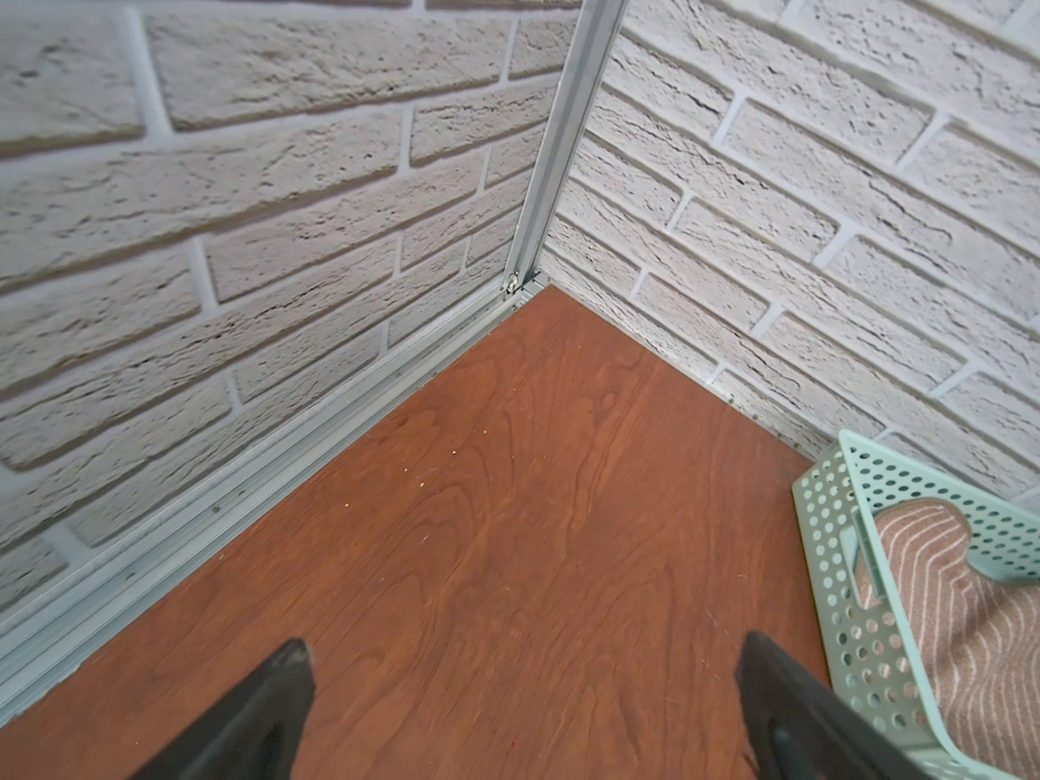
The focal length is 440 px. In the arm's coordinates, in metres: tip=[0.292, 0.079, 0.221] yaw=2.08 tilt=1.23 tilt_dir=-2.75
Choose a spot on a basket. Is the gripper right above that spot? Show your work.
Basket: pixel (852, 626)
Spot straight below the gripper: (414, 754)
Offset right in the picture ≈ 0.313 m
Offset up in the picture ≈ 0.076 m
Picture right, in the arm's axes = (cos(yaw), sin(yaw)) = (cos(2.08), sin(2.08)) = (-0.487, 0.873)
Picture up, in the arm's axes = (-sin(yaw), cos(yaw)) = (-0.873, -0.487)
Move = offset right × picture right + offset up × picture up = 0.313 × (-0.487, 0.873) + 0.076 × (-0.873, -0.487) = (-0.219, 0.236) m
New position = tip + move = (0.292, 0.079) + (-0.219, 0.236) = (0.073, 0.315) m
Length of the move = √((-0.219)² + 0.236²) = 0.322 m
Lined up (within 0.02 m)? 0.322 ≥ 0.02, so no
